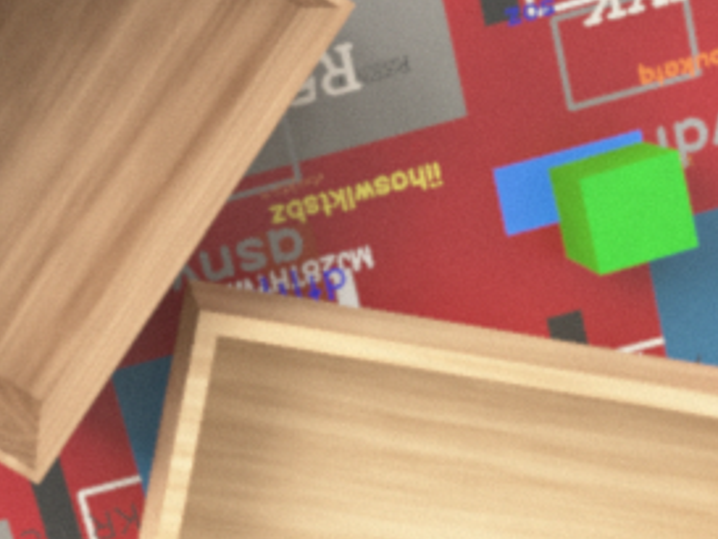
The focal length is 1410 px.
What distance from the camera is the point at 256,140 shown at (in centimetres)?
41.7

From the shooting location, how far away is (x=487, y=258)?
1.716ft

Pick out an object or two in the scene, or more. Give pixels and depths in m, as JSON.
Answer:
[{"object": "cube", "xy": [624, 206], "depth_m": 0.494}, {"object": "bin", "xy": [35, 138], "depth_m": 0.481}]

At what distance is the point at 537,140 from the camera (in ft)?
1.701

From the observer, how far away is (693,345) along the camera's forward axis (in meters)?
0.544
